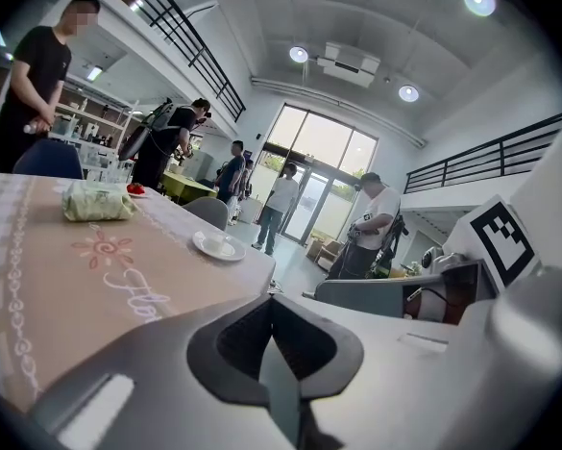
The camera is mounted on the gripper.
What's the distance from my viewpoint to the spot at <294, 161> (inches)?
167 in
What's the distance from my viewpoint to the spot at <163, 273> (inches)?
7 in
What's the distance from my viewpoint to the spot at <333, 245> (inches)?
141 in
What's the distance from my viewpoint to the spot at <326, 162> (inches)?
163 in
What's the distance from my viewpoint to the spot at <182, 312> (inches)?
6 in
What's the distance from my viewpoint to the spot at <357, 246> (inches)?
47 in
